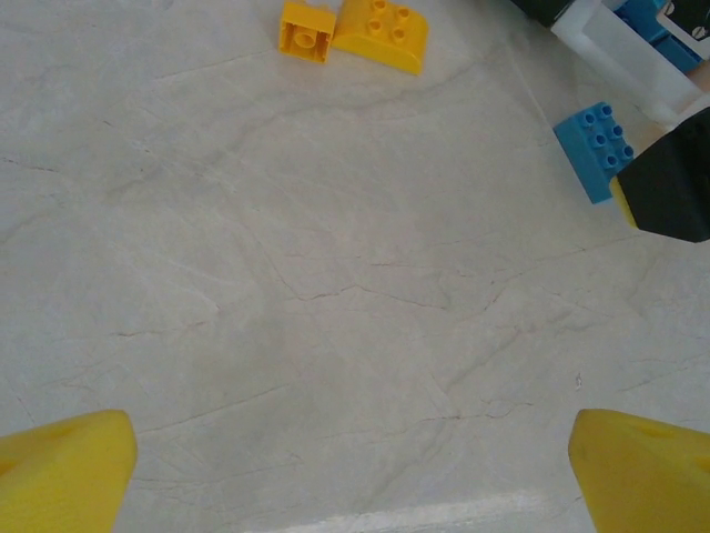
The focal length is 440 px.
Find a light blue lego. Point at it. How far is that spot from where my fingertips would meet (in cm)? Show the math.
Where the fingertips would meet: at (352, 433), depth ≈ 9.3 cm
Light blue lego: at (590, 136), depth ≈ 29.9 cm
Forward = object depth - fingertip depth = 29.9 - 9.3 = 20.6 cm
Right of the fingertips ≈ 16.7 cm
Down from the fingertips ≈ -12.7 cm
Straight-line distance = √(forward² + right² + down²) = √(20.6² + 16.7² + (-12.7)²) = 29.4 cm
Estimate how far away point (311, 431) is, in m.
0.250
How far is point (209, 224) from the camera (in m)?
0.256
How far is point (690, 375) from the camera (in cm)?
30.7
